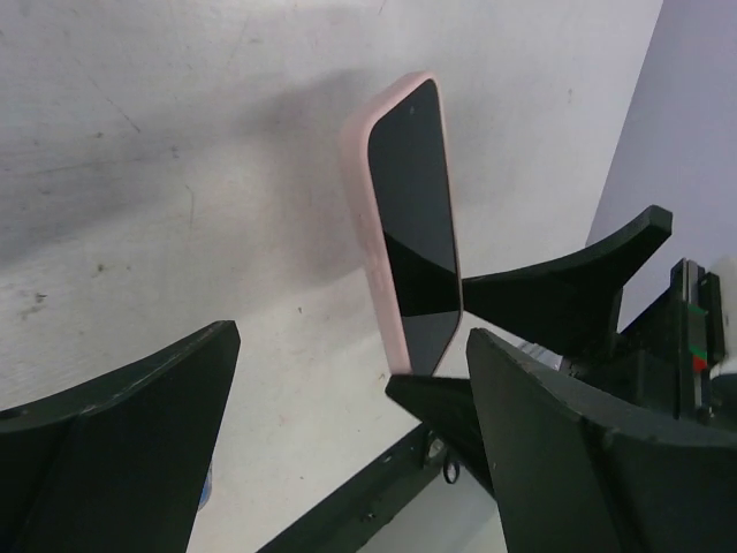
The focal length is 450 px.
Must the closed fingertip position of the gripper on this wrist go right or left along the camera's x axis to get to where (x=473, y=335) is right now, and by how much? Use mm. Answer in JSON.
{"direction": "right", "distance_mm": 39}

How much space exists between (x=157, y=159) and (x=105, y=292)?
0.197ft

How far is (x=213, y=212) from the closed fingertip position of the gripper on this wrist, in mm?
103

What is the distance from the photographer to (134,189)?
182mm

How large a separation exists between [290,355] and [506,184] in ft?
0.805

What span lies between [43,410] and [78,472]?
0.048ft

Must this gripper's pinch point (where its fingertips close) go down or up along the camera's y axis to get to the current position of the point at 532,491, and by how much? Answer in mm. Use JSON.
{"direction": "down", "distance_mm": 25}

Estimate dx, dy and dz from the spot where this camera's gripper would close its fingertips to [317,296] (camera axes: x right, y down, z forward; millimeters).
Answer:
(-26, -8, 136)

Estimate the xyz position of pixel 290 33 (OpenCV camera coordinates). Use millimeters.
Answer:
(-34, -112, 203)

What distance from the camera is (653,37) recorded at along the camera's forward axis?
1.802 feet

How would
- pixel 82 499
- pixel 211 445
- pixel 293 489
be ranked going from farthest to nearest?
pixel 293 489, pixel 211 445, pixel 82 499

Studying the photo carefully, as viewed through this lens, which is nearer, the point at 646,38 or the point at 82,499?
the point at 82,499

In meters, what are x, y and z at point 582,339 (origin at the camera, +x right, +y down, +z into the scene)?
(0.120, 0.032, 0.250)

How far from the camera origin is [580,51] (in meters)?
0.404

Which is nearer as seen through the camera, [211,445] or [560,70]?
[211,445]

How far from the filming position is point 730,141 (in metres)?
0.532

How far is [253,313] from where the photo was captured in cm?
25.4

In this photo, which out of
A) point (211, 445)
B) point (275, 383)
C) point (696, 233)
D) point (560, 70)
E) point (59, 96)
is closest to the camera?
point (211, 445)

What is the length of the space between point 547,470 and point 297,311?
8.26 inches

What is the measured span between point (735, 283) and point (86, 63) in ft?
0.814

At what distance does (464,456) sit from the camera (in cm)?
20.8

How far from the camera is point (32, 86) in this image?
0.147 m

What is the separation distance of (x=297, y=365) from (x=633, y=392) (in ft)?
0.656

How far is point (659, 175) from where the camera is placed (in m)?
0.595

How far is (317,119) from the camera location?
0.232 m

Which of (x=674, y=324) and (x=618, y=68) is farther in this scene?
(x=618, y=68)

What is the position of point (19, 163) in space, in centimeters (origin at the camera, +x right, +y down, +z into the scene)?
(-11.8, -4.0, 15.2)
